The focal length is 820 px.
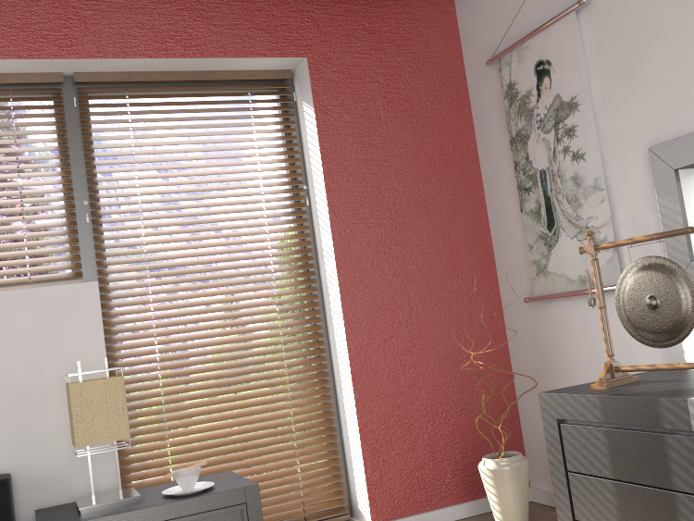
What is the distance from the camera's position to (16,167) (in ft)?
10.8

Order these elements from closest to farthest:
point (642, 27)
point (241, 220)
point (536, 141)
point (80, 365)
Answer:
point (642, 27)
point (80, 365)
point (536, 141)
point (241, 220)

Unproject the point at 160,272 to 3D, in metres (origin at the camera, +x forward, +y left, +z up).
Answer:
(3.46, 0.79, -0.05)

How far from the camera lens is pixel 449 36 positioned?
154 inches

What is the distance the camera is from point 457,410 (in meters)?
3.68

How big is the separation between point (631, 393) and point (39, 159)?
2403mm

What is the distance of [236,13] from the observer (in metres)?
3.52

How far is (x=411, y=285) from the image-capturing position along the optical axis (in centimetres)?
368

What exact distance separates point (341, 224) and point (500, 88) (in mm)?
941

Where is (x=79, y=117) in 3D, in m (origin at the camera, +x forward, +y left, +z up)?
(3.43, 1.12, 0.60)

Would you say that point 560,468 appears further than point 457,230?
No

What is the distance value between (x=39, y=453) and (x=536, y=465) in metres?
2.11

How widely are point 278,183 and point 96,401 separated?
1.36 meters

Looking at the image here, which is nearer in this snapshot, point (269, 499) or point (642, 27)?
point (642, 27)

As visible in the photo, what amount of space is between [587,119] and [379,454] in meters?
1.62

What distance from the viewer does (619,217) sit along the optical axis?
9.99ft

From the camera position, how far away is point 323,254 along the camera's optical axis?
12.1 feet

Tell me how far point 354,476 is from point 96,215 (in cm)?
156

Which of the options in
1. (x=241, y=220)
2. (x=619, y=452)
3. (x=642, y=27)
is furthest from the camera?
(x=241, y=220)

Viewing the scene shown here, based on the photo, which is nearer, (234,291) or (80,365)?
(80,365)

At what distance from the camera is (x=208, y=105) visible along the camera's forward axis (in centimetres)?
368

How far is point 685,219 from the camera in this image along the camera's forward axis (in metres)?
2.74

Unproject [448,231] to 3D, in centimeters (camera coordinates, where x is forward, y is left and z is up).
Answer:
(378, -47, 13)
